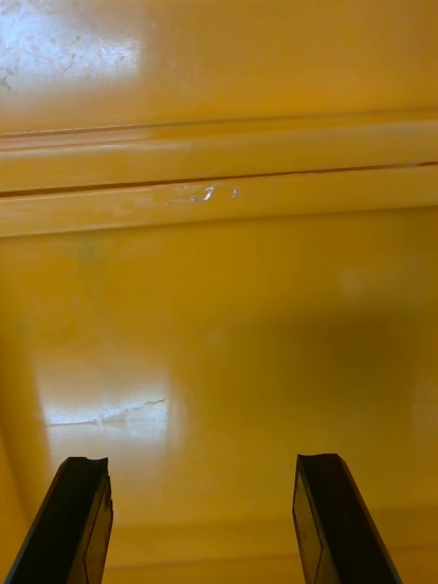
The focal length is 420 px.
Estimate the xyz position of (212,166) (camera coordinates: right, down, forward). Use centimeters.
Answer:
(-0.3, -4.6, 14.9)

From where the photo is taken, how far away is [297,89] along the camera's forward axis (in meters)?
0.198

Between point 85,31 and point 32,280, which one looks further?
point 32,280

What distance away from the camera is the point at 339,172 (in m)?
0.152

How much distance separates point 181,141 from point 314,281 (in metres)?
0.121

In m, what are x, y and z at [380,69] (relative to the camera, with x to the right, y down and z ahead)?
(0.078, -0.108, 0.197)

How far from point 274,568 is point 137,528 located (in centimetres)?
10.6

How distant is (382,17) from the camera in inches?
7.42

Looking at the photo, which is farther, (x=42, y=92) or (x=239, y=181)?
(x=42, y=92)

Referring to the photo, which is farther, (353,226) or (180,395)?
(180,395)

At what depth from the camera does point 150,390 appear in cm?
25.8

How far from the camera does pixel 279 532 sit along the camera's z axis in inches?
12.07

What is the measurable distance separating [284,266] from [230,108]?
87 millimetres

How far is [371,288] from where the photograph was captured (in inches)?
9.38

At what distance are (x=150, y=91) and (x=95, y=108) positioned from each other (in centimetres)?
2.8

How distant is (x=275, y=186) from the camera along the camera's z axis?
15.3 cm

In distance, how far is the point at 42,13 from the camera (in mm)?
182
